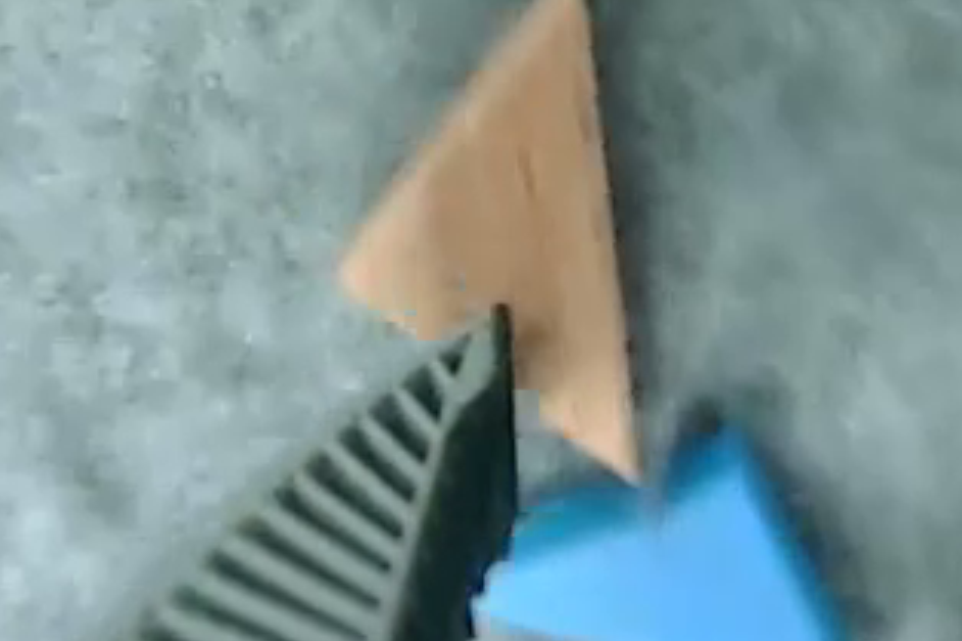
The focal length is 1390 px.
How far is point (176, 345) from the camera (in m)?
0.125
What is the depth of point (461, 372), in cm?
11.1
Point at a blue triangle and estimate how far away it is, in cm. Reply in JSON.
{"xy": [678, 578], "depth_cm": 13.1}
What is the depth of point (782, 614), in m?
0.133
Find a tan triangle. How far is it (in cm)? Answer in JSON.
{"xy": [513, 210], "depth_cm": 11.7}
